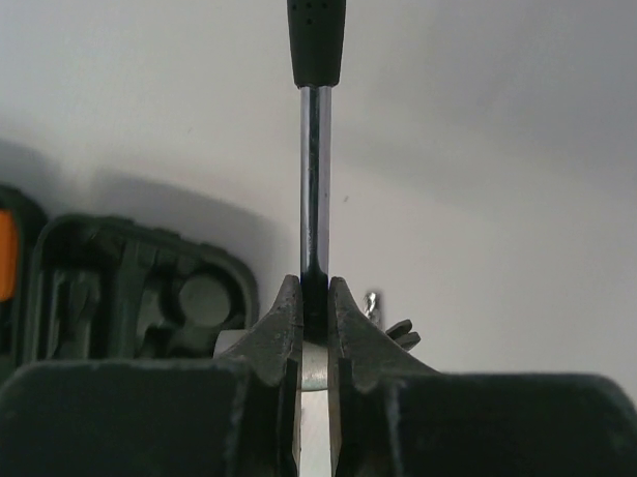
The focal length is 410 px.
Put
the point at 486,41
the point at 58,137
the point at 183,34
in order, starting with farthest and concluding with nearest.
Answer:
the point at 58,137 > the point at 183,34 > the point at 486,41

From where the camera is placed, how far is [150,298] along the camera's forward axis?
265 millimetres

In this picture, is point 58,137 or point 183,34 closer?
point 183,34

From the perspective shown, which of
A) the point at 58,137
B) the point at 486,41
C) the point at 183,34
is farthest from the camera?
the point at 58,137

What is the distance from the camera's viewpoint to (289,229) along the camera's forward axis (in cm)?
26.0

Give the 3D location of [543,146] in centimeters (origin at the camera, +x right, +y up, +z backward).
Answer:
(13.0, 5.3, -23.1)

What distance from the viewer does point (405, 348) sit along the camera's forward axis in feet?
0.86

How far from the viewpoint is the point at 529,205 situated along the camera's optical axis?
9.35 inches

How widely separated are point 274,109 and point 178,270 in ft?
0.39

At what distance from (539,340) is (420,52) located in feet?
0.62

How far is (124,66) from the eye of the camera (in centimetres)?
25.7

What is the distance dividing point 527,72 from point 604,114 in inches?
1.93

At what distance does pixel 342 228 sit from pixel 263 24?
0.13 metres

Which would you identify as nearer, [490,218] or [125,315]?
[490,218]

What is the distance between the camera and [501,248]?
244mm

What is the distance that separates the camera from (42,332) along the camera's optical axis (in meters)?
0.27

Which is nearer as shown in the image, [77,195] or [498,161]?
[498,161]

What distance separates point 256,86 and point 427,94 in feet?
0.34

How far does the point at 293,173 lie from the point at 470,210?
110 mm

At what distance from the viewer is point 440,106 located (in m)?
0.23

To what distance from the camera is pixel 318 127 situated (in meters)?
0.13

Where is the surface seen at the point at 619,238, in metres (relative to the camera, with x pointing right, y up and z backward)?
(0.178, 0.000, -0.234)

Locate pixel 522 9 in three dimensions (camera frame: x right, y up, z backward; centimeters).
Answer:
(11.3, 12.7, -22.1)
